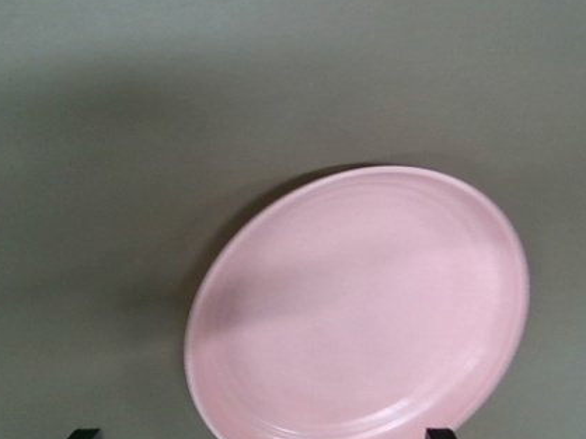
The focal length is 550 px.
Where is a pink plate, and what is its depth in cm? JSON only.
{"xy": [356, 323], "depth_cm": 32.1}
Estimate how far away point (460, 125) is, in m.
0.29
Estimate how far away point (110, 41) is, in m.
0.23
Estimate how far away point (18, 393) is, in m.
0.28
